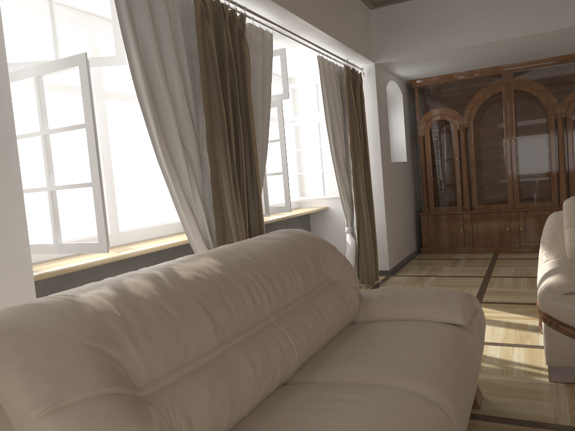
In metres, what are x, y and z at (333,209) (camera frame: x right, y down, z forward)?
(0.53, -0.07, 5.67)

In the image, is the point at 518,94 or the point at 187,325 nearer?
the point at 187,325

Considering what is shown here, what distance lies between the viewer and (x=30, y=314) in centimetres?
116

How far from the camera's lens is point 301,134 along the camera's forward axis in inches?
227

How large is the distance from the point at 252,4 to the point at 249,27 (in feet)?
0.47

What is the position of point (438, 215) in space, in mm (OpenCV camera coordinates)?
(1984, -4, 6529)

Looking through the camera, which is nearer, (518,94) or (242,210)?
(242,210)

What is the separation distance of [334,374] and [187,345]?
59cm

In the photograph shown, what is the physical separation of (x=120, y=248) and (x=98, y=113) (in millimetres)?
872

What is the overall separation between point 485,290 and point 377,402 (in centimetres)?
341

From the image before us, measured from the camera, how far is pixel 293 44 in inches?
168

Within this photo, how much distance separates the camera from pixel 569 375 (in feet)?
8.28

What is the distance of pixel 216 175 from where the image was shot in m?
2.76

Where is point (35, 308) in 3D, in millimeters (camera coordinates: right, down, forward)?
(-601, 223, 1186)

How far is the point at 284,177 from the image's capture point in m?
4.07

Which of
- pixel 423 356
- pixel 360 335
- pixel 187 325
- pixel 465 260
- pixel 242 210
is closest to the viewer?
pixel 187 325

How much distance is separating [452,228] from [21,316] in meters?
6.00

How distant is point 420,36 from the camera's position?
507 centimetres

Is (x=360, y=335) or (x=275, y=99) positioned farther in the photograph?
(x=275, y=99)

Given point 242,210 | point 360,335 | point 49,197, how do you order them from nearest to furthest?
point 360,335 → point 49,197 → point 242,210

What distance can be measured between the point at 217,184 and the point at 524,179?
4676 millimetres

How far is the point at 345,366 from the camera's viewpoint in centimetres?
176

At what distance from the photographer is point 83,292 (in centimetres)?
133
